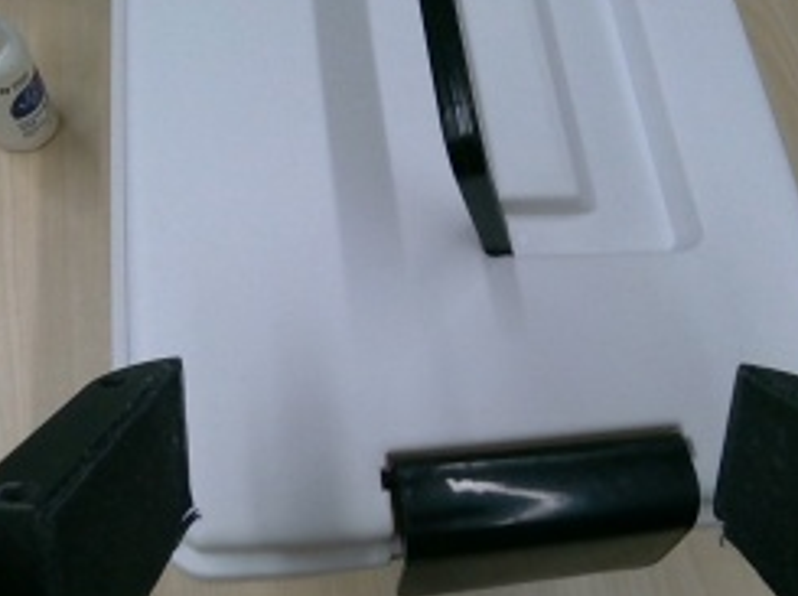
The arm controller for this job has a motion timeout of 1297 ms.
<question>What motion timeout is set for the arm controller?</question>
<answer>1297 ms</answer>
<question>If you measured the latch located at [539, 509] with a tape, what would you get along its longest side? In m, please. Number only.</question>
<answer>0.067</answer>
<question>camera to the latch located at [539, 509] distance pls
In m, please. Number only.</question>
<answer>0.149</answer>
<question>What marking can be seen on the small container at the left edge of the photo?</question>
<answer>It has a dark blue rounded mark with some lettering on it.</answer>
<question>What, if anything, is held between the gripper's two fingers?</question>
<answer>Nothing, the gripper is open</answer>
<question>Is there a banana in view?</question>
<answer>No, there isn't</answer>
